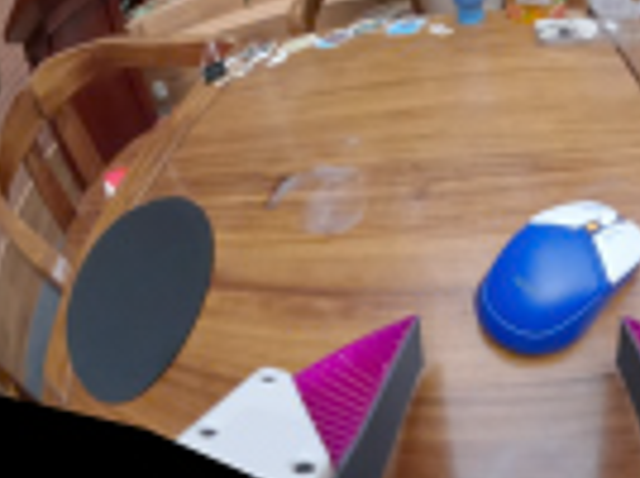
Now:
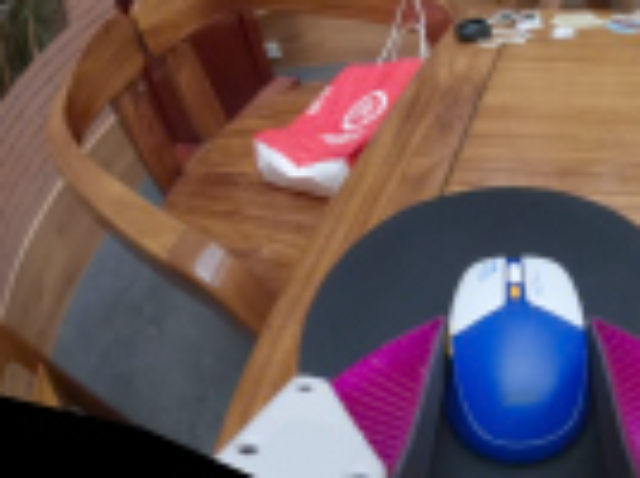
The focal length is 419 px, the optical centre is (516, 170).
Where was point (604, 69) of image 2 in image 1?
[280, 88]
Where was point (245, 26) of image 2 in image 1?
[130, 75]
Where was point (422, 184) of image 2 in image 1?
[132, 201]
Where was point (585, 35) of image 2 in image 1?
[293, 58]
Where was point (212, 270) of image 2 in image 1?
[60, 270]
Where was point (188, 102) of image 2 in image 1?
[75, 154]
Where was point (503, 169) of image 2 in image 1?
[169, 186]
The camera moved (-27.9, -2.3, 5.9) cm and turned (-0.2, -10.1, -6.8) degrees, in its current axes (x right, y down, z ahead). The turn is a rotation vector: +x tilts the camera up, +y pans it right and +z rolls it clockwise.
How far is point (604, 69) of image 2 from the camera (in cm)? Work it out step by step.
In image 1: (280, 88)
Lens distortion: too large to triangulate
Depth ≈ 41.7 cm
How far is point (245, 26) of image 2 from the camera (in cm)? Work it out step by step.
In image 1: (130, 75)
Lens distortion: too large to triangulate
Depth ≈ 128.1 cm
